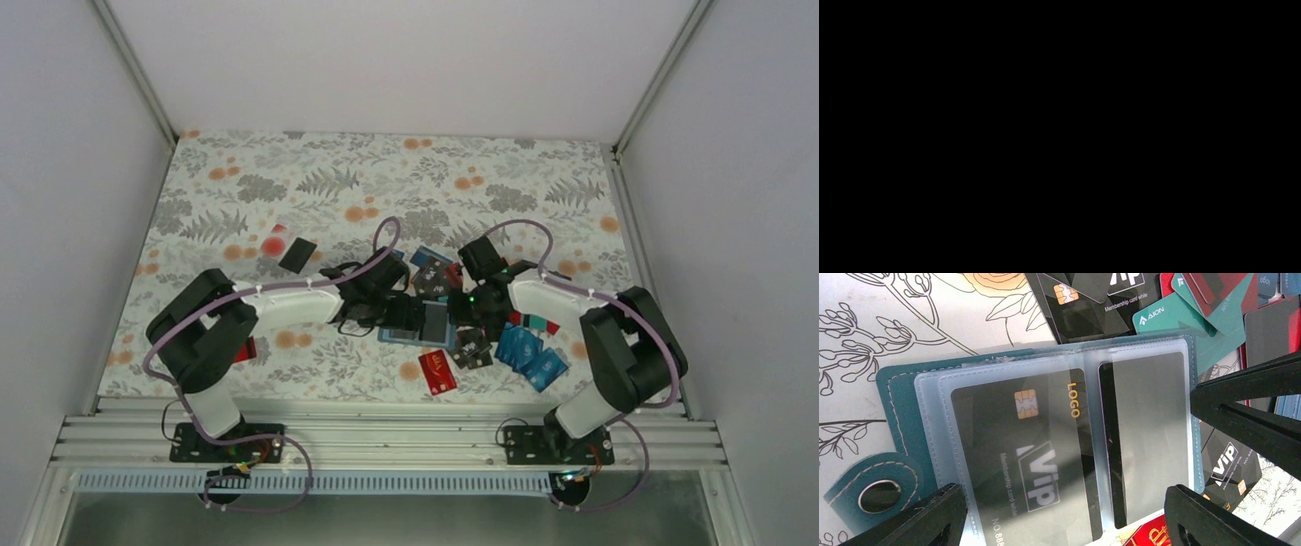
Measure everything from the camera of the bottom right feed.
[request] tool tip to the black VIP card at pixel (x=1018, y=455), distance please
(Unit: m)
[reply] 0.025 m
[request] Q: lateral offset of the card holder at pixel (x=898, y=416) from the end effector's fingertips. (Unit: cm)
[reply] Left by 6.2 cm
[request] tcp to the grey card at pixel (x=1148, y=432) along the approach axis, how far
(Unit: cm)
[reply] 3.8 cm
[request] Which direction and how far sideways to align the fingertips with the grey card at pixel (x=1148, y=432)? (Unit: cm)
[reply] Right by 4.3 cm
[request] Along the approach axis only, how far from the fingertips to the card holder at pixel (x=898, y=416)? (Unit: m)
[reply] 0.008 m
